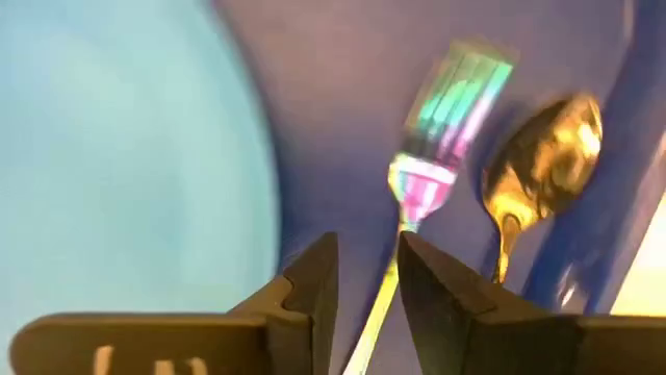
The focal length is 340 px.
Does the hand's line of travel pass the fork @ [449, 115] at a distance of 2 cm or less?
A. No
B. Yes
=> A
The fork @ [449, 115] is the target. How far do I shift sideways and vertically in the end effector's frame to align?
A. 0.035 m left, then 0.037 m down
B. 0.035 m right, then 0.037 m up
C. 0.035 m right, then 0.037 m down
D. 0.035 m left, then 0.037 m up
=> B
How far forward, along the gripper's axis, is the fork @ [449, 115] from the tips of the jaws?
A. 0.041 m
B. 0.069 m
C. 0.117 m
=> A
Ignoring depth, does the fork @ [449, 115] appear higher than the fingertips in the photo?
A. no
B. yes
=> B
